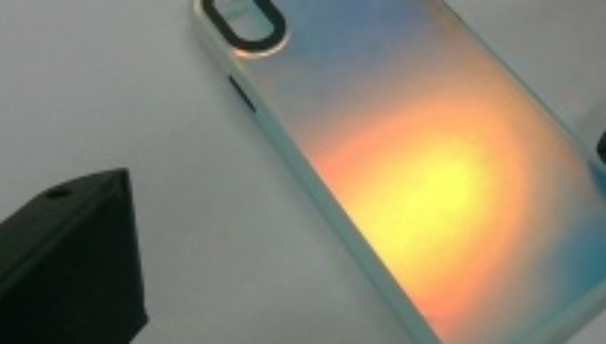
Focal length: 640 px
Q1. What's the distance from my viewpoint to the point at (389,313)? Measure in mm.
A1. I'd say 162mm.

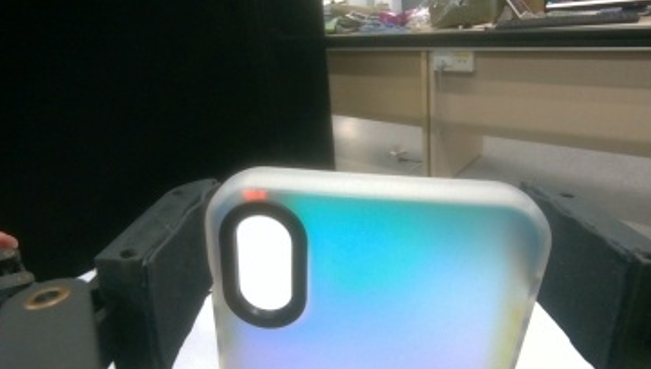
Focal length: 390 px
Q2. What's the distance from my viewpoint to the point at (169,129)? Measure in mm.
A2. I'd say 1324mm.

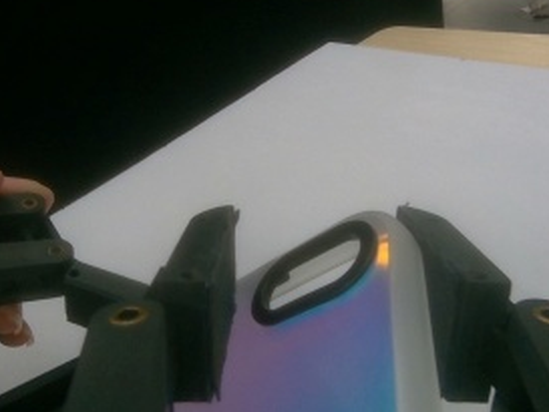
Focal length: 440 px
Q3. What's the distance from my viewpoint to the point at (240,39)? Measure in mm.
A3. I'd say 1150mm.

